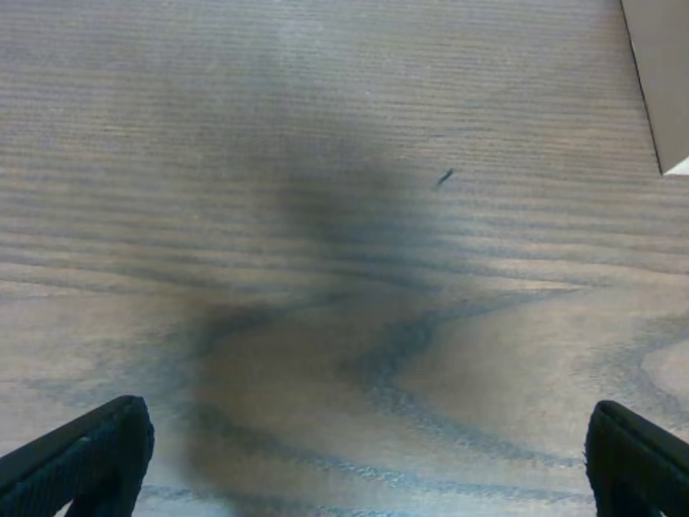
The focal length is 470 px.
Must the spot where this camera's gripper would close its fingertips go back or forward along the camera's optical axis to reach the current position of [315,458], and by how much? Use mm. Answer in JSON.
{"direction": "forward", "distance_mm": 86}

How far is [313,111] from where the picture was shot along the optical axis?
0.232 m

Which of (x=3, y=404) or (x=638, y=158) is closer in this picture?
(x=3, y=404)

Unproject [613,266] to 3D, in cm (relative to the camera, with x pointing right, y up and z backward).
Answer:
(12.6, -0.4, -21.1)

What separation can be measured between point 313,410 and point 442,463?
5.5 cm

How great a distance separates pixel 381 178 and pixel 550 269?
8.9cm

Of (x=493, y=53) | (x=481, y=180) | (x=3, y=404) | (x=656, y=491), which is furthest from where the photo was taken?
(x=493, y=53)

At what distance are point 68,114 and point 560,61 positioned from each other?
0.254m

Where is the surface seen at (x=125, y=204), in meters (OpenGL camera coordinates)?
(-0.098, 0.024, -0.212)

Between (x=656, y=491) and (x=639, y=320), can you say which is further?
(x=639, y=320)

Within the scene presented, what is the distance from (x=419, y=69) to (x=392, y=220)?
88mm

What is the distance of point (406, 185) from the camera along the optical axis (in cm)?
22.1

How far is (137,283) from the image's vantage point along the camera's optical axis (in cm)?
20.1

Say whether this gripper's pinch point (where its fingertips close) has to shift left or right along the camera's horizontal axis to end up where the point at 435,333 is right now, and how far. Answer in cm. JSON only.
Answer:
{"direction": "right", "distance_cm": 3.6}

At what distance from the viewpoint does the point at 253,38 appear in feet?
0.805

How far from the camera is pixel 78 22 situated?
0.803 ft

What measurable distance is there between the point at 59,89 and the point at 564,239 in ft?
0.832

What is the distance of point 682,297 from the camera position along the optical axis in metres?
0.208

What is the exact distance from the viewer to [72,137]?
8.75 inches

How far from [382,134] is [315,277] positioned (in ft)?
0.263

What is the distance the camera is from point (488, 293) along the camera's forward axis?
20.5 cm

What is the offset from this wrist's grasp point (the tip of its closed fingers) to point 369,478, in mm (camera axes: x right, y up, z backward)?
(7, -52, -85)

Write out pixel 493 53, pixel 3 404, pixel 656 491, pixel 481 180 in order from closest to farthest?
1. pixel 656 491
2. pixel 3 404
3. pixel 481 180
4. pixel 493 53

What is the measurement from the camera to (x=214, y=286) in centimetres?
20.2

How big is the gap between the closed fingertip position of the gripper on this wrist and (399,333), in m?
0.105

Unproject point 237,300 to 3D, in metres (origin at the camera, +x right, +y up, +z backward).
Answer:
(-0.045, -0.018, -0.200)

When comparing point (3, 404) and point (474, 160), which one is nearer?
point (3, 404)
